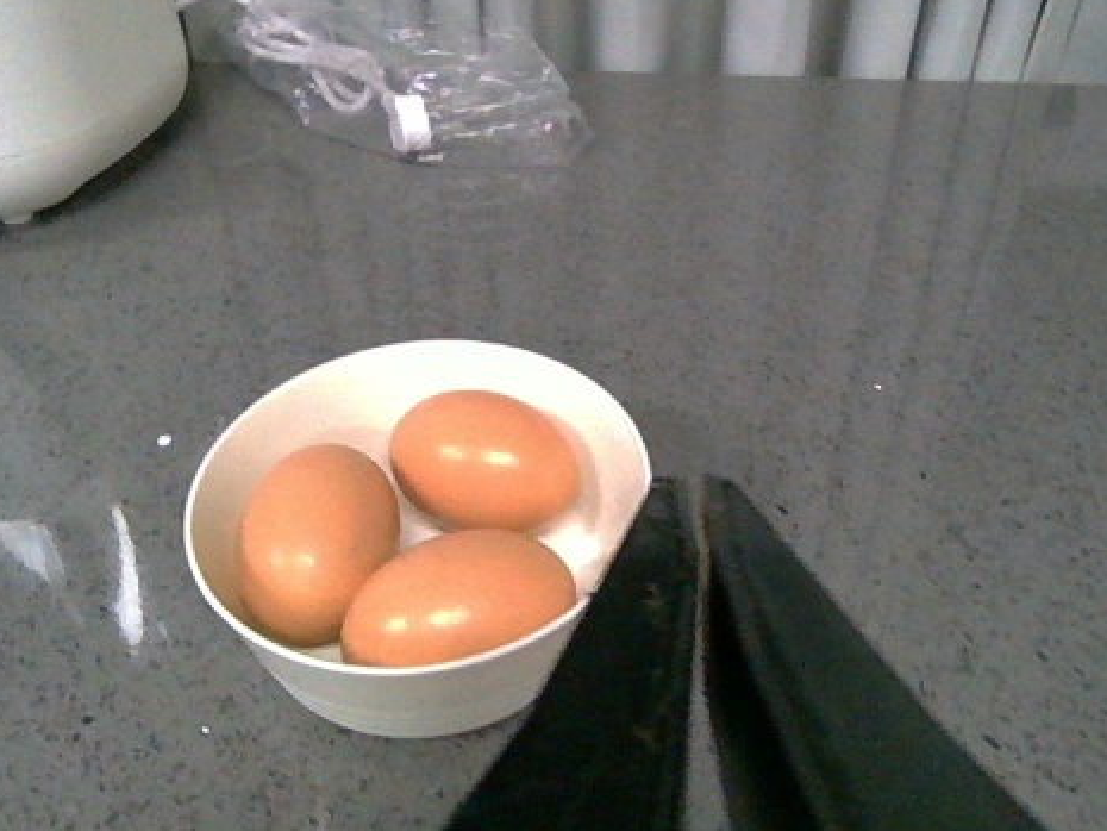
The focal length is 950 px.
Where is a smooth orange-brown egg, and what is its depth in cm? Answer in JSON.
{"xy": [465, 591], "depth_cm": 21.9}
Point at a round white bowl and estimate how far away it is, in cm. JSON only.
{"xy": [344, 401], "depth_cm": 28.5}
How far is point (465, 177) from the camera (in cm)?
50.8
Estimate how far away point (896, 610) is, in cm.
27.2
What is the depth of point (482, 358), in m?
0.293
